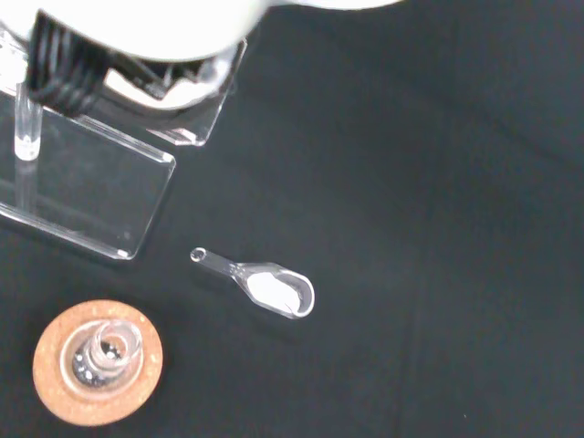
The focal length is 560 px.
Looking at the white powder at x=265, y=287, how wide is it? about 2.2 cm
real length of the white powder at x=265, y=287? about 4.8 cm
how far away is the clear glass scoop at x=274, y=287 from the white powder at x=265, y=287 about 0.8 cm
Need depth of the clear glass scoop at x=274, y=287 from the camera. about 45.7 cm
